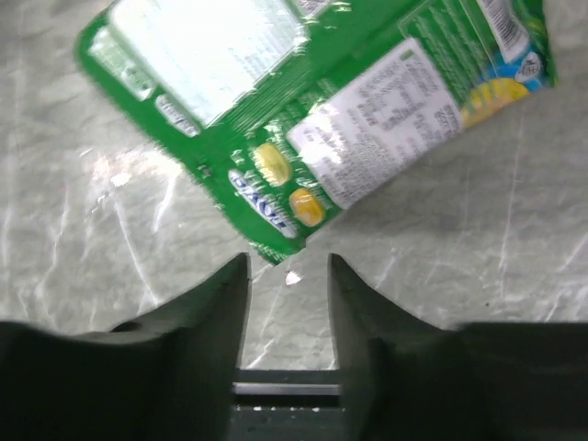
the spot at [409, 131] depth (from camera): 0.143 m.
the spot at [574, 250] / the green candy bag at [312, 119] distance: 0.163 m.
the spot at [574, 250] distance from lens: 0.194 m.
farthest of the spot at [494, 63] and the spot at [129, 199]: The spot at [129, 199].
3D dist the spot at [86, 100] to the spot at [494, 63]: 0.179 m.
the green candy bag at [312, 119] depth (from camera): 0.143 m.
measured distance the spot at [551, 159] to the spot at [269, 171]: 0.137 m.
